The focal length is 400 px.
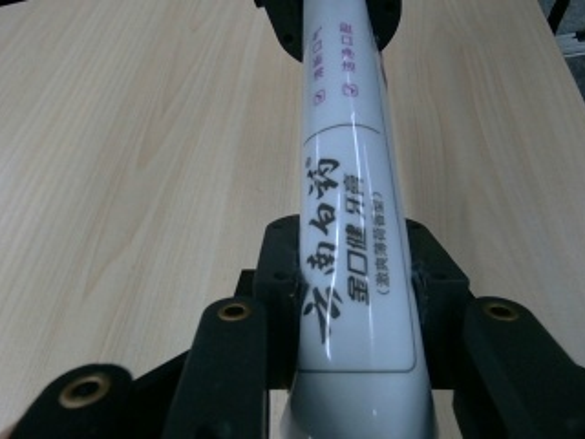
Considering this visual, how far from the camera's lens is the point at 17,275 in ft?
0.750

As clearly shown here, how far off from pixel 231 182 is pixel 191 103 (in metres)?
0.084

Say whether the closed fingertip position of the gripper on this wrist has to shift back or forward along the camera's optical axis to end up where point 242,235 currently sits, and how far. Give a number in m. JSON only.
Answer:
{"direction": "forward", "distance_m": 0.094}

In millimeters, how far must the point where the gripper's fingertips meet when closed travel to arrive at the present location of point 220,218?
116

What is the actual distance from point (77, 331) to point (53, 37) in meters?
0.319

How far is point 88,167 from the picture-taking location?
0.266m

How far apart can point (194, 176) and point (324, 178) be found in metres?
0.163

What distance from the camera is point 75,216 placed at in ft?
0.799

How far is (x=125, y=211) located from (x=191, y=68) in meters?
0.129

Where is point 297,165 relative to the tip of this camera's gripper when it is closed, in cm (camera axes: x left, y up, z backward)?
(1.2, 3.8, -11.0)

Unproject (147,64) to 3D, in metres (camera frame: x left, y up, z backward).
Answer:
(0.115, 0.122, -0.318)

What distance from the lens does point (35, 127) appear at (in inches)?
12.12

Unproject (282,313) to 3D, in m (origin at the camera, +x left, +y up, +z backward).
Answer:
(0.002, -0.018, -0.077)

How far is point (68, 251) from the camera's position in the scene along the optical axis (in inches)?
9.04

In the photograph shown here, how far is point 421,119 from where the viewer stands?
0.722 ft

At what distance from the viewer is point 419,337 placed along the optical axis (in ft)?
0.249

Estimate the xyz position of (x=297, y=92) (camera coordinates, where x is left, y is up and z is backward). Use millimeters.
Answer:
(-3, 83, -258)

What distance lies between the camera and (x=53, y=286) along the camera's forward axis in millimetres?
218

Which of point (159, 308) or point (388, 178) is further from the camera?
point (159, 308)

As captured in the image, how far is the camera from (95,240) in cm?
22.9

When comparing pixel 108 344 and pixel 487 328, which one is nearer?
pixel 487 328

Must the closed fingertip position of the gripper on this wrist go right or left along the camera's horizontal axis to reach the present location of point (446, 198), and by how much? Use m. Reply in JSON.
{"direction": "right", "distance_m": 0.060}

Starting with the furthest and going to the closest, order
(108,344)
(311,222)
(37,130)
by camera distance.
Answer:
(37,130) > (108,344) > (311,222)

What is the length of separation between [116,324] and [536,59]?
272 mm

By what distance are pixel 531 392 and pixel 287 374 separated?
1.73 inches

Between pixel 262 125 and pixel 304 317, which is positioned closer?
pixel 304 317

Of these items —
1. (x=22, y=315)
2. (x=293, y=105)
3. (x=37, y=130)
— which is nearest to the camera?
(x=22, y=315)
